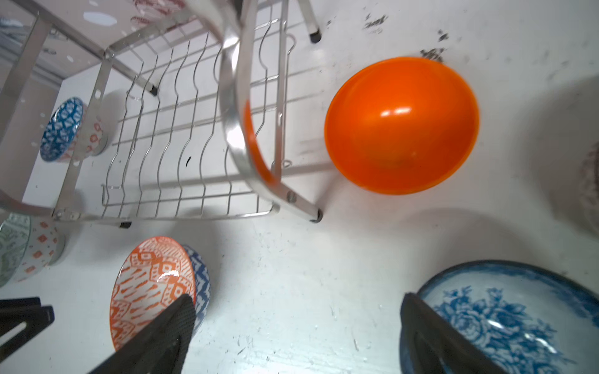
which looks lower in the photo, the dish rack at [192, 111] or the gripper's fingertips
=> the gripper's fingertips
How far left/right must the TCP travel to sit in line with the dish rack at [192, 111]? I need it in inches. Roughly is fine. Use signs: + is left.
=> 7
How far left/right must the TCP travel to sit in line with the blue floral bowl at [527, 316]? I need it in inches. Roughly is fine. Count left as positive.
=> -6
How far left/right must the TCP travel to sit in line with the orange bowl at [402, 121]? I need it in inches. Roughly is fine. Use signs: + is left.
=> -4
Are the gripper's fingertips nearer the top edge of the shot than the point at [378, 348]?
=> yep
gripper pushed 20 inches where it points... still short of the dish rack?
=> nope
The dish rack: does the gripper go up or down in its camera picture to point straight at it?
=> up
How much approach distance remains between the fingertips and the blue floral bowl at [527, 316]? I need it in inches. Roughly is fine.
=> 1
